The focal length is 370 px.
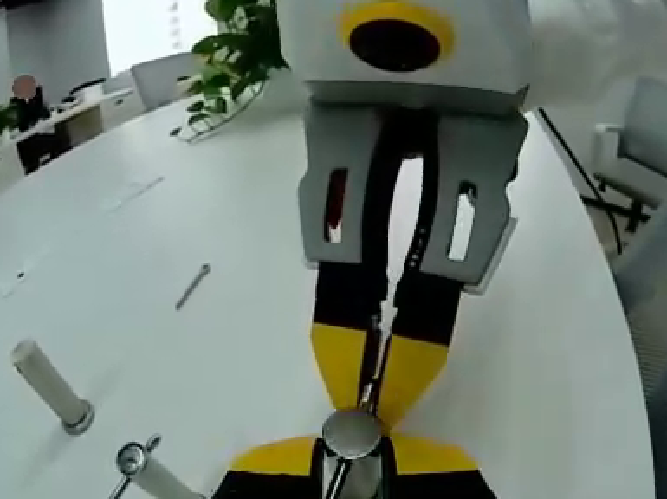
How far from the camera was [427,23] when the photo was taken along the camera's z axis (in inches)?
2.74

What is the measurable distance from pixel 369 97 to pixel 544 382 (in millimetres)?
186

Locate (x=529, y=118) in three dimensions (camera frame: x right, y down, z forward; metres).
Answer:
(0.470, -0.327, 0.760)

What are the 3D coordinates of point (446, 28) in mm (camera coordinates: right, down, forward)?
(25, -52, 71)

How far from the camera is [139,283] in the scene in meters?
0.286

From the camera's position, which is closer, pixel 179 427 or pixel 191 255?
pixel 179 427

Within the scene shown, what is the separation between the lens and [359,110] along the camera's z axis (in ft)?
0.393

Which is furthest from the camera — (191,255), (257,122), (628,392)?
(257,122)

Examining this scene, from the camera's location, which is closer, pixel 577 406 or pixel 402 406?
pixel 402 406

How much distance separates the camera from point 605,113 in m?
1.675

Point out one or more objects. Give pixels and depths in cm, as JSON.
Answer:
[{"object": "cotter pin", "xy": [366, 395], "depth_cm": 12.5}]

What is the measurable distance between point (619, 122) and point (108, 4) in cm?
475.5

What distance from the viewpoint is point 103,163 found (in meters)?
0.625

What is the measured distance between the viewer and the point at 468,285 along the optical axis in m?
0.115

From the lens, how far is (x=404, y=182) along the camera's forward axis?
42.2 centimetres

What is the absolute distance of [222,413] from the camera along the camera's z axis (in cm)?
18.2

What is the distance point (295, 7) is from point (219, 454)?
0.192 m

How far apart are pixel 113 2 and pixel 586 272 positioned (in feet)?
15.005
